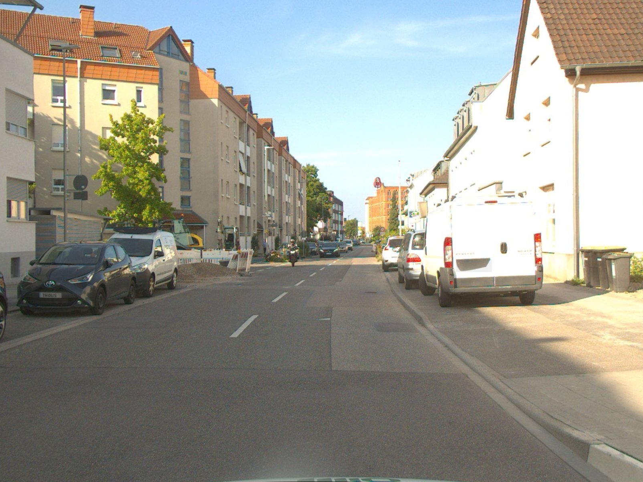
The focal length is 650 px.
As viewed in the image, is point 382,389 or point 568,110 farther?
point 568,110

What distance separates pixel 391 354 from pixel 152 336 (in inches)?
152

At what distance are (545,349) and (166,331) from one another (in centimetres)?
593

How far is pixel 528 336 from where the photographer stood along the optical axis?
1002 centimetres

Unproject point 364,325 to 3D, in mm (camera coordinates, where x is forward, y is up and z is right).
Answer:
(11737, -1459, 773)

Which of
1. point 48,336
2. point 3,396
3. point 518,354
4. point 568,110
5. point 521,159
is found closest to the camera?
point 3,396

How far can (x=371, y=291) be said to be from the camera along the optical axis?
63.4 feet

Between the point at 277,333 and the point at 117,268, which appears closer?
the point at 277,333

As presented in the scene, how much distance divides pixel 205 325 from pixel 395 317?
3.89m

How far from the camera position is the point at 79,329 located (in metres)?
10.9

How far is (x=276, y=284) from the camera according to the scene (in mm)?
22545

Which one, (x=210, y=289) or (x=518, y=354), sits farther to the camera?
(x=210, y=289)

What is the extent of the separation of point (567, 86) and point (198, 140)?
35.2 meters

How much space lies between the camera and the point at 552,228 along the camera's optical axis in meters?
22.6

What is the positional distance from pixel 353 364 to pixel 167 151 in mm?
35694

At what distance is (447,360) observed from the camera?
861 cm

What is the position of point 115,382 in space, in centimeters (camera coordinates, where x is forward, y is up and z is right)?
(678, -142, -215)

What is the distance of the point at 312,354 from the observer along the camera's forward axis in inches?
345

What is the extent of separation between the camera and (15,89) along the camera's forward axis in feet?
70.3

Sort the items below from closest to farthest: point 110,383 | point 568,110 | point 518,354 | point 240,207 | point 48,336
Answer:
point 110,383 → point 518,354 → point 48,336 → point 568,110 → point 240,207

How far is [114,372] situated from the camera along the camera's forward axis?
24.0 feet

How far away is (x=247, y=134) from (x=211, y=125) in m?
13.4

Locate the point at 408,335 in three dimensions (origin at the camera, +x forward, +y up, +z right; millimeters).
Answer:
(10686, -1489, 1431)
